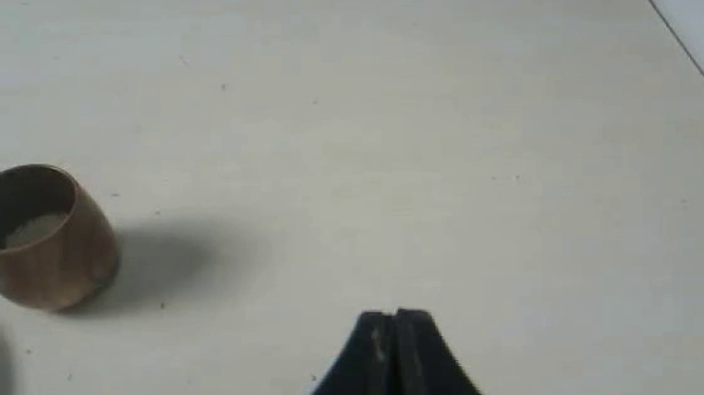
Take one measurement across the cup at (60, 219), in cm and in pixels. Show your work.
Physical size ≈ 8.7 cm
Opposite edges: (60, 169), (60, 310)
Size in pixels = 310 − 169 = 141 px
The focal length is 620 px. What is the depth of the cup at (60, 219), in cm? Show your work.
Distance from the camera = focal length × physical size ÷ size in pixels = 620 × 8.7 ÷ 141 = 38.3 cm
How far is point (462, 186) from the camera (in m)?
0.487
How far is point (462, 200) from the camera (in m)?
0.478
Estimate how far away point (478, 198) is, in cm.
47.9
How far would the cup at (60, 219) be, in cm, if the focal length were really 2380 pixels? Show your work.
Distance from the camera = focal length × physical size ÷ size in pixels = 2380 × 8.7 ÷ 141 = 146.9 cm
